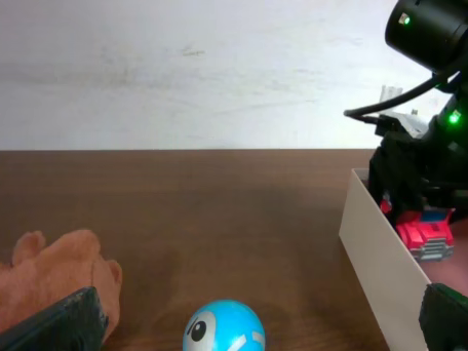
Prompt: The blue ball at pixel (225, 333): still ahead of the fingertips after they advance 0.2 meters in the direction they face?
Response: No

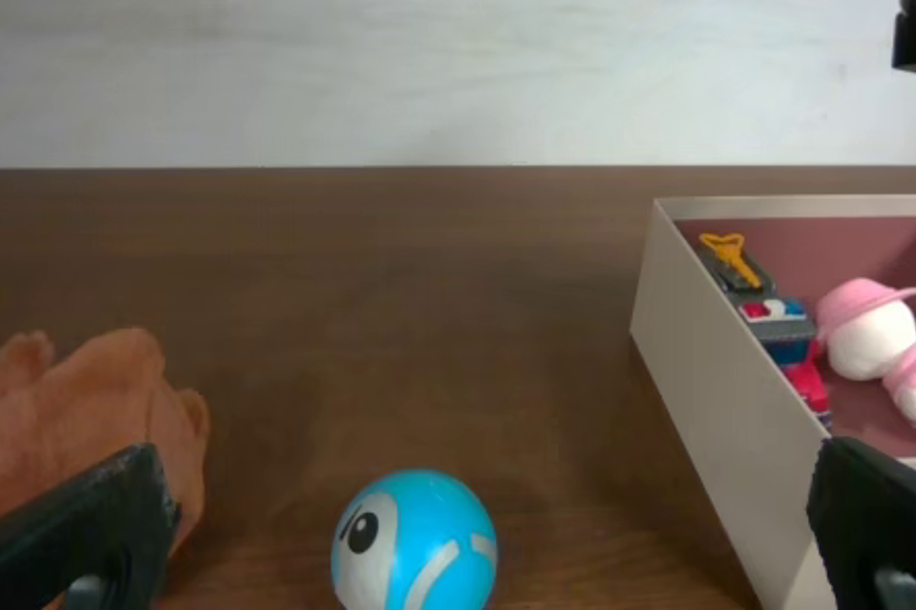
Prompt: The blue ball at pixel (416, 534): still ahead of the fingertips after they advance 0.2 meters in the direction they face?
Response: No

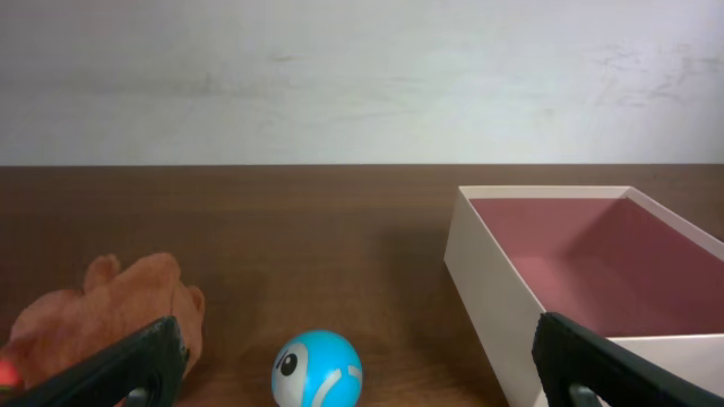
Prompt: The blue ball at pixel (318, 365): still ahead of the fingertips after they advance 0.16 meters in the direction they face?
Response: No

